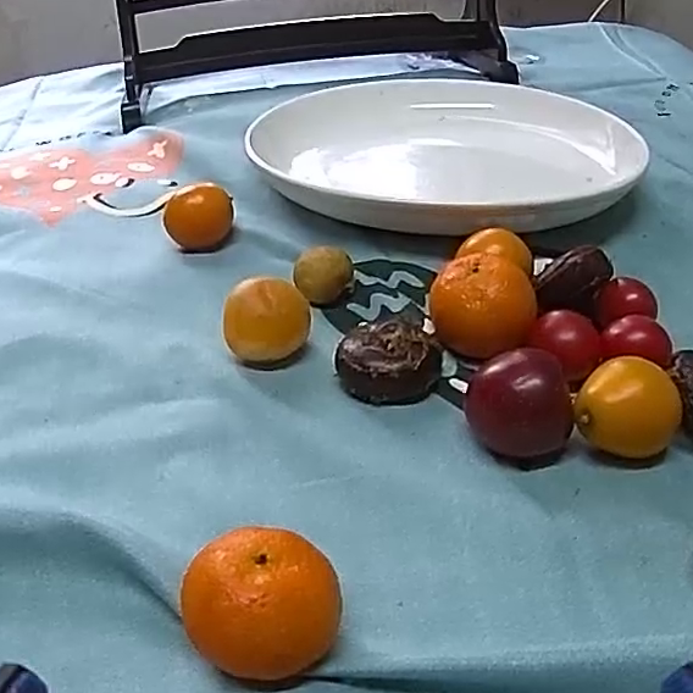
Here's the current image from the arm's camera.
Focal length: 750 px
Q: Which sits closer to the camera, the white plate at pixel (434, 156) or the large orange at pixel (259, 592), in this frame?
A: the large orange
Q: Do you know how wide the large orange at pixel (259, 592) is?
A: 0.043 m
